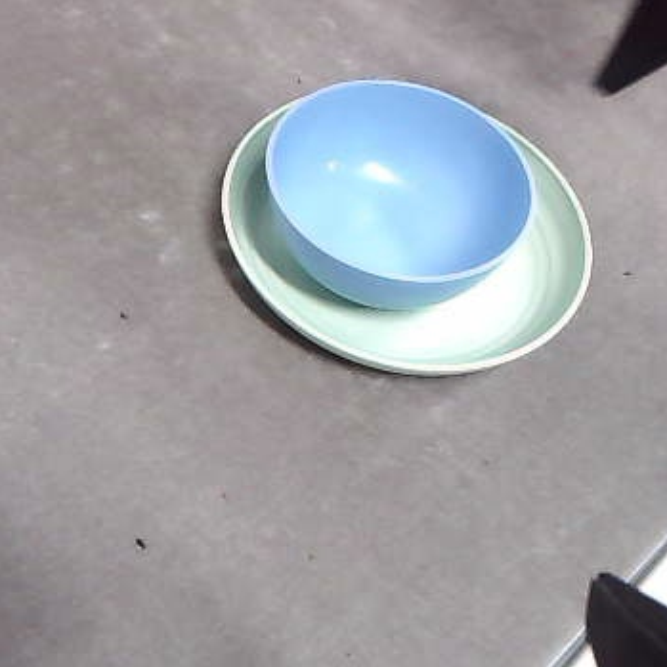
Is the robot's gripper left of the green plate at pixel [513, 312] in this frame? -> yes
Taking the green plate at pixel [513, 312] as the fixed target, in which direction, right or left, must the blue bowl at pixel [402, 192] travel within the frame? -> right
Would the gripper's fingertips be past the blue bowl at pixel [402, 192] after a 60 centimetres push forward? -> yes
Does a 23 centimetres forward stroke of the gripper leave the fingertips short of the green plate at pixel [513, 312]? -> yes
